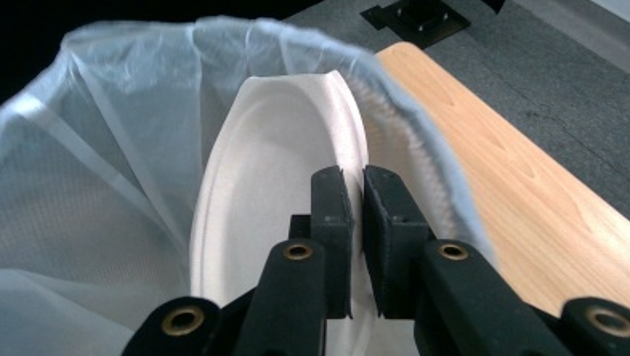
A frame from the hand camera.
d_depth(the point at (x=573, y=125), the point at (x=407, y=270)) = 111.1 centimetres.
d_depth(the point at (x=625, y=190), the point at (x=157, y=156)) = 83.9 centimetres.
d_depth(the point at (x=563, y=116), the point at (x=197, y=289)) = 102.5 centimetres.
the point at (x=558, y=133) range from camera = 117.7 centimetres.
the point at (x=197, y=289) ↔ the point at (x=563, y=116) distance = 142.1 centimetres.
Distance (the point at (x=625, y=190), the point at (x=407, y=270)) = 137.1 centimetres.
